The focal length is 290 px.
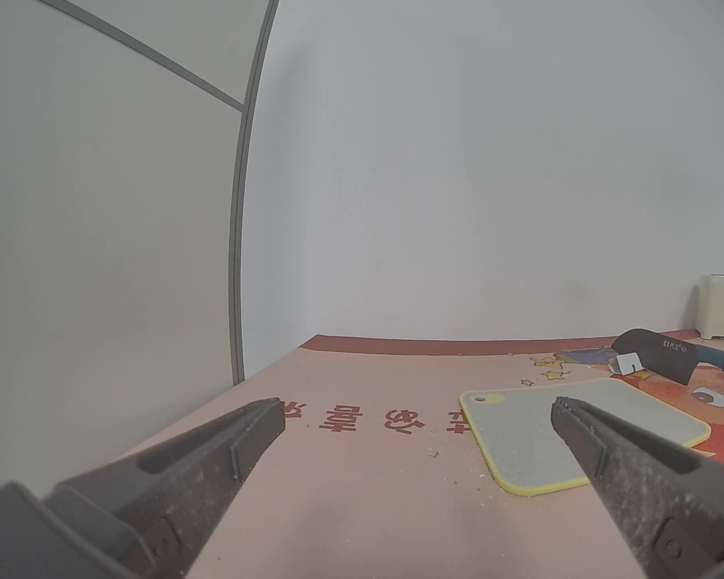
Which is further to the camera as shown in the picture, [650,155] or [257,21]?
[650,155]

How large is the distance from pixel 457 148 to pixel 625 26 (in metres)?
0.762

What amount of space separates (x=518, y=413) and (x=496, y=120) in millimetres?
648

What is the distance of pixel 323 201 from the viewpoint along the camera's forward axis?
27.41 inches

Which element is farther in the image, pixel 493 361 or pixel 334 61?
pixel 334 61

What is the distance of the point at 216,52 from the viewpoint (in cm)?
31.8

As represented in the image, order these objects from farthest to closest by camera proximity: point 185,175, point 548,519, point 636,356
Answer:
point 636,356 → point 185,175 → point 548,519

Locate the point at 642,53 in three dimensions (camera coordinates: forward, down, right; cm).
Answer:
(45.9, -71.2, 82.2)

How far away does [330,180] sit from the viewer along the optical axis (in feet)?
2.261

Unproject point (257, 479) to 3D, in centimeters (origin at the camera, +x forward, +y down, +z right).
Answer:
(21.7, 15.5, -8.9)

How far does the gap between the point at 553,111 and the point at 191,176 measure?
78.8 centimetres

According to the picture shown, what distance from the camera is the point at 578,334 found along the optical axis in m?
0.586

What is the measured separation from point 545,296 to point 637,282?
26.9 centimetres

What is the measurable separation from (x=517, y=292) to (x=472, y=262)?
126 mm

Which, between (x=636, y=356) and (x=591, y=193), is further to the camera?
(x=591, y=193)

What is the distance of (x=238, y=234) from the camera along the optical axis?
415 millimetres

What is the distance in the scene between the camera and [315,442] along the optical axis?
10.90 inches

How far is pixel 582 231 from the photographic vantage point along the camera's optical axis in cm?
56.7

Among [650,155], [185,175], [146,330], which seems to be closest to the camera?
[146,330]

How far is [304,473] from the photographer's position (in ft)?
0.750

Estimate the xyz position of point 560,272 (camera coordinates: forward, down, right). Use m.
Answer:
(0.587, -0.034, 0.462)

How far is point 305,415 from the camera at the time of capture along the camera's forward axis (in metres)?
0.331

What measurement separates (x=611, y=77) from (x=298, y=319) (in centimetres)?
108.6
